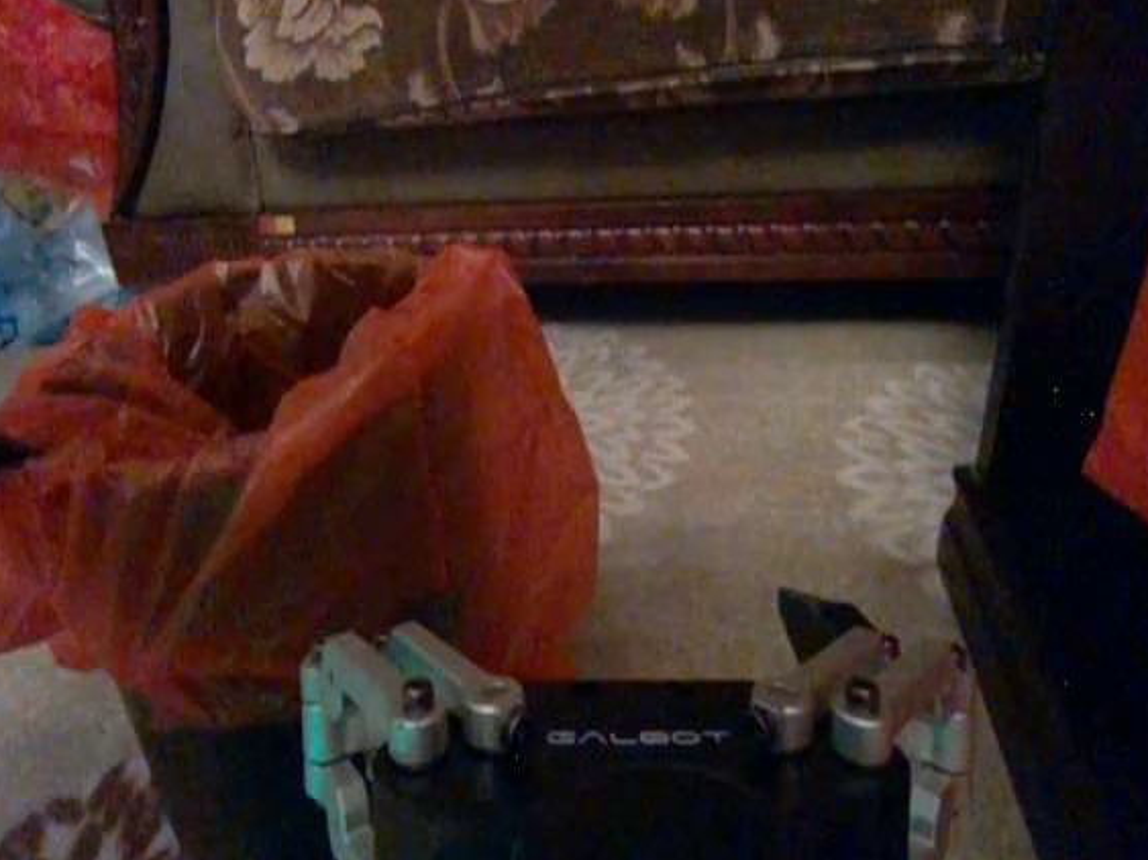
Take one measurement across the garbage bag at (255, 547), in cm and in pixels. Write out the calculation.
Actual size ≈ 24.0 cm
Edges: (208, 265), (283, 715)
Apparent size = √((283 − 208)² + (715 − 265)²) = 456 px
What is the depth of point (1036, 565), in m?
0.466
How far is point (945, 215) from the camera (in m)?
0.818
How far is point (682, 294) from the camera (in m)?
1.070
